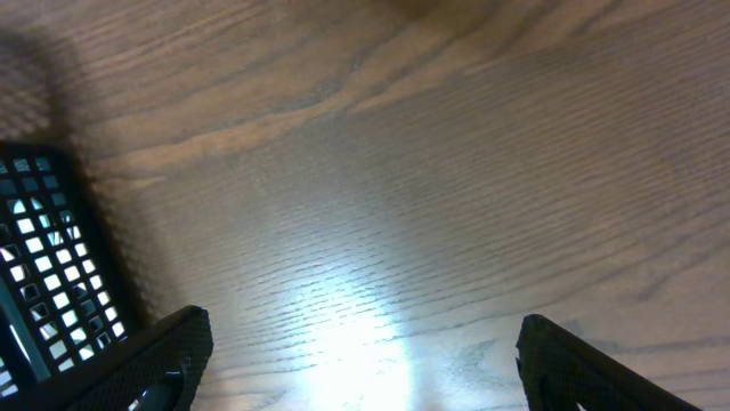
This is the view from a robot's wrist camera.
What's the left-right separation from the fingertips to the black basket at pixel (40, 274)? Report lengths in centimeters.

18.9 centimeters left or so.

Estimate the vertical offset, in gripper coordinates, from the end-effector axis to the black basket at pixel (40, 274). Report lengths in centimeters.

The gripper should go 5.6 centimeters down.

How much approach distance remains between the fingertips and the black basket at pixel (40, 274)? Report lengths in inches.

4.1 inches in the pointing direction.

